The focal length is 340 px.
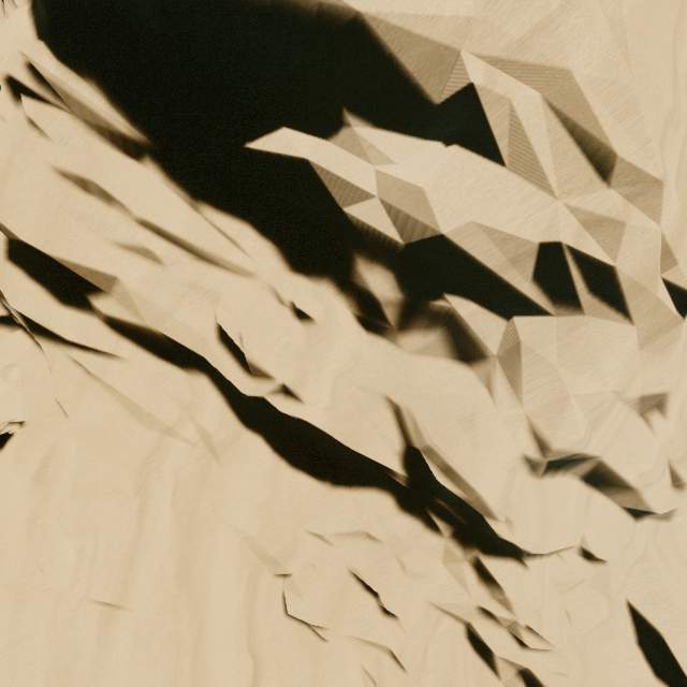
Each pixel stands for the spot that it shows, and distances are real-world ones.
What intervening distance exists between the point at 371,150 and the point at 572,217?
8.93 feet

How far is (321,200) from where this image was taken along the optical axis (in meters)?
5.27

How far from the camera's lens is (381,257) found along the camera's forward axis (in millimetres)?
5359

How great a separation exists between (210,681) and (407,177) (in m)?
10.7

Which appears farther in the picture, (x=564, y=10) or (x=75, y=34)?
(x=75, y=34)

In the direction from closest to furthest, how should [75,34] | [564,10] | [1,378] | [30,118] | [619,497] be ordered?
[564,10], [75,34], [30,118], [619,497], [1,378]

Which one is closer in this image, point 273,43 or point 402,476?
point 273,43

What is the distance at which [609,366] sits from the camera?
5.09 m

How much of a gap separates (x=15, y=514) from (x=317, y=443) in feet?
21.0

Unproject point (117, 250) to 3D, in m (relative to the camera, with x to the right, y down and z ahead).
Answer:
(-4.03, -1.65, 6.12)

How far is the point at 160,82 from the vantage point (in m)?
4.99

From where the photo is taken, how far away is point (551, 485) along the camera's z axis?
667cm

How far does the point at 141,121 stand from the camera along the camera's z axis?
17.9 ft

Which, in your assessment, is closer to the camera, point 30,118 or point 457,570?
point 30,118

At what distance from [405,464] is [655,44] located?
6582mm

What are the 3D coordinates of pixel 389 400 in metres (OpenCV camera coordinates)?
(0.80, 1.01, 6.02)

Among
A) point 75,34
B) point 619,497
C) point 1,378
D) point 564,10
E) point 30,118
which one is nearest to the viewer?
point 564,10

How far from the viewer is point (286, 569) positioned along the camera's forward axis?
26.3 feet

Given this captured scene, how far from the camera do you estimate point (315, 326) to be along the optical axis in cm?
614

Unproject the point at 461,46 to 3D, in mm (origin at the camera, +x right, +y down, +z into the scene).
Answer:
(1387, -3504, 4055)

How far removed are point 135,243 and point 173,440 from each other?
4.31 m

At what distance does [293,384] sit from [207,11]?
5.11 m

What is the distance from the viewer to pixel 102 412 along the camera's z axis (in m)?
7.63
